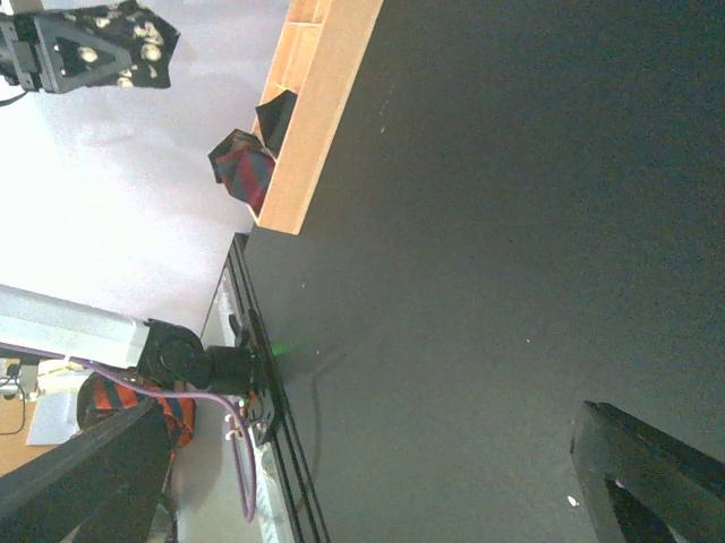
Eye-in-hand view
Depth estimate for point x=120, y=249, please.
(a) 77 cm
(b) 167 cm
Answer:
(a) 77 cm
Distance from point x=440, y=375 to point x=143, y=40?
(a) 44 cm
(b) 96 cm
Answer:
(a) 44 cm
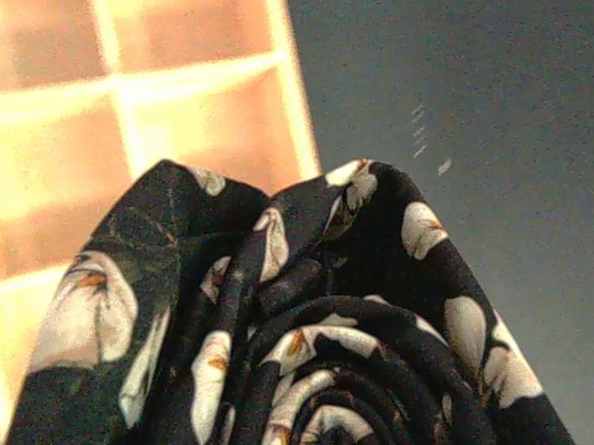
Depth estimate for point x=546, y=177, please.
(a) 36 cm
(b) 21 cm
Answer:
(a) 36 cm
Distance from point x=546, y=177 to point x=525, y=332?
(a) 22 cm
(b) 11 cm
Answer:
(b) 11 cm
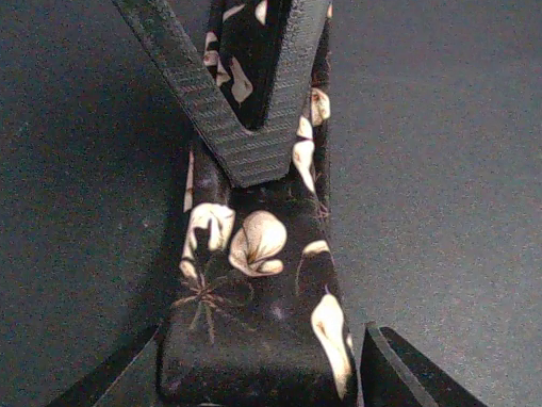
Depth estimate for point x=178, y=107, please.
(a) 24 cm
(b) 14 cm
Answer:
(b) 14 cm
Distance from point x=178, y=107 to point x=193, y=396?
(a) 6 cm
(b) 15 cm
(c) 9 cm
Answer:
(c) 9 cm
